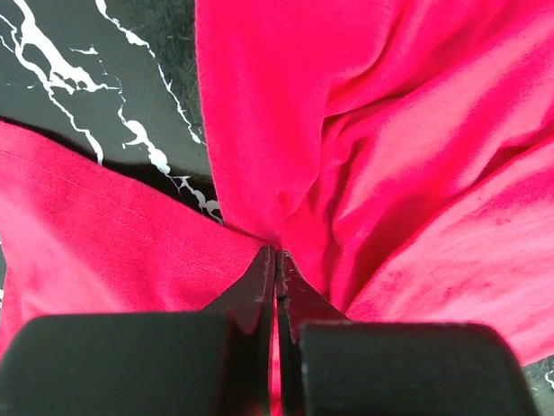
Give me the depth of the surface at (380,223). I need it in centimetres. 14.8
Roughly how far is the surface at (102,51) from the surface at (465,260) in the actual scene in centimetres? 17.6
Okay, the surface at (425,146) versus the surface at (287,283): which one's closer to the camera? surface at (287,283)
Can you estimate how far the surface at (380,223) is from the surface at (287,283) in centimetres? 6.4
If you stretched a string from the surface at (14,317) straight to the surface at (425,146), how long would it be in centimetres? 24.3
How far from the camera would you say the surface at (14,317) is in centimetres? 20.8
